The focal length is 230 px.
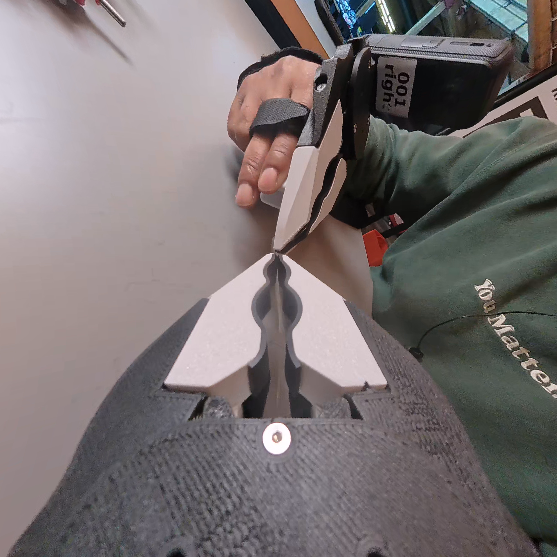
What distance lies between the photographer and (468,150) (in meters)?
0.338

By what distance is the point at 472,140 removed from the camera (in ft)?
1.099

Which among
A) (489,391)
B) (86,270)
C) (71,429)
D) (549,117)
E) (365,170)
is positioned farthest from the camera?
(549,117)

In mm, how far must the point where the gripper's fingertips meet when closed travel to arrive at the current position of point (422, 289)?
272

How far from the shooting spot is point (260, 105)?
15.6 centimetres

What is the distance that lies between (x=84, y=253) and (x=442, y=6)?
7659 mm

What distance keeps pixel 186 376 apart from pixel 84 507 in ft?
0.096

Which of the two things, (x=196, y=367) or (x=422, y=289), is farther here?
(x=422, y=289)

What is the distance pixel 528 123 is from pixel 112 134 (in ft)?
1.531

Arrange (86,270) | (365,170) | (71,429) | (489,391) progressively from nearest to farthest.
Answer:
(71,429), (86,270), (489,391), (365,170)

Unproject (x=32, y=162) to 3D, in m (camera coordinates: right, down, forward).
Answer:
(-0.116, -0.055, 0.110)

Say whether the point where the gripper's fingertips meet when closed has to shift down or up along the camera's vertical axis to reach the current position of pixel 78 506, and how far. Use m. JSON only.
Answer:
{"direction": "down", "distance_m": 0.054}

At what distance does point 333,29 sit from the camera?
26.97 inches

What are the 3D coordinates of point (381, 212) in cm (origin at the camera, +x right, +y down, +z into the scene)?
(19.7, -12.6, 44.5)

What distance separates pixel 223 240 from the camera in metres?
0.181

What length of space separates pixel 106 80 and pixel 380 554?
247 millimetres

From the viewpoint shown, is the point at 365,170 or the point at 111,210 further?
the point at 365,170

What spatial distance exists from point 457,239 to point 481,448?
246mm

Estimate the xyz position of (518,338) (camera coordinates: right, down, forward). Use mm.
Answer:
(258, 64, 250)

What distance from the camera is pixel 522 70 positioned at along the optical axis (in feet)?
14.866

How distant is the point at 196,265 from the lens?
0.512 ft

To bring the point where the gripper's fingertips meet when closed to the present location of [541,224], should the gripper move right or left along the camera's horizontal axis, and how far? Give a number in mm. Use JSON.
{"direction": "right", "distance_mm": 302}

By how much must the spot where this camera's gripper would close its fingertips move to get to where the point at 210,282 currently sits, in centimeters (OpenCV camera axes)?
(-4.7, 1.7, 0.7)

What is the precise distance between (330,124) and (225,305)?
131 mm

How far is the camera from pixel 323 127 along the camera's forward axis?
0.457 feet

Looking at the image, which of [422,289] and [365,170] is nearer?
[422,289]

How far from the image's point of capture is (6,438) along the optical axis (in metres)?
0.078
